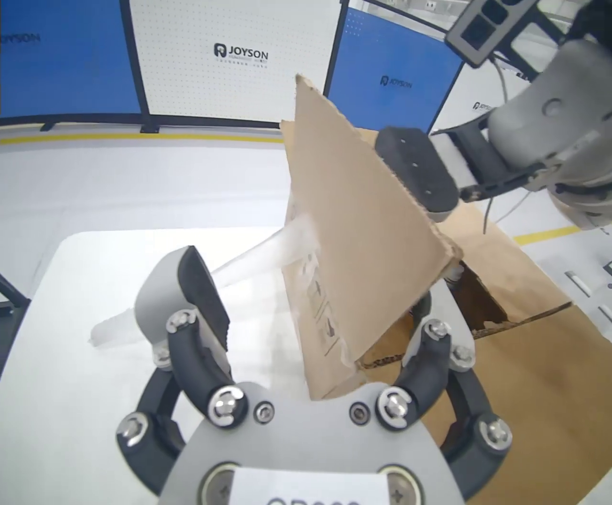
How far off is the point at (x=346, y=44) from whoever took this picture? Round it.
About 183 cm.
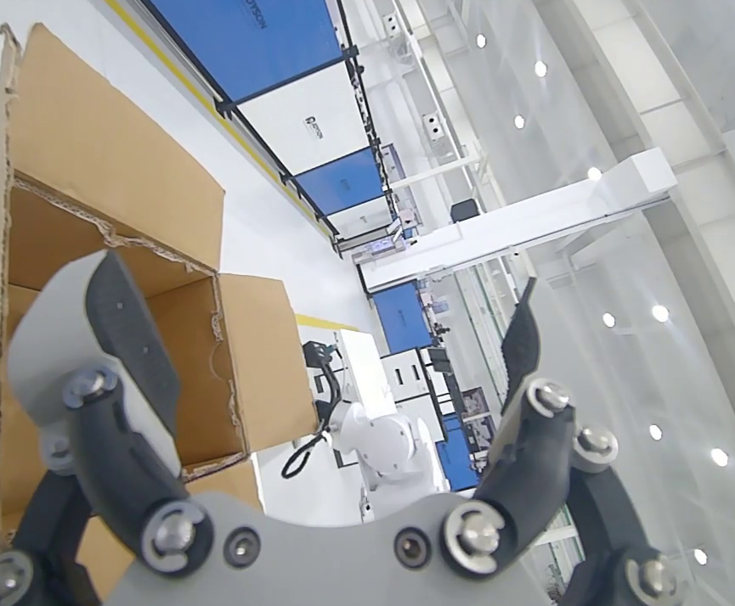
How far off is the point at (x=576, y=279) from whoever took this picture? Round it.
About 695 cm.
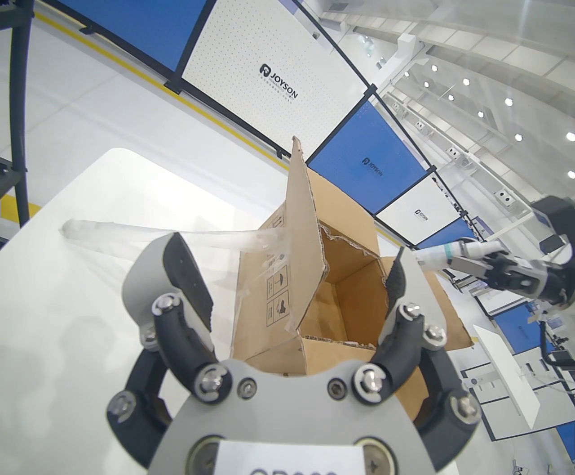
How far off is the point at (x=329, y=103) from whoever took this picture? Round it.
About 212 cm.
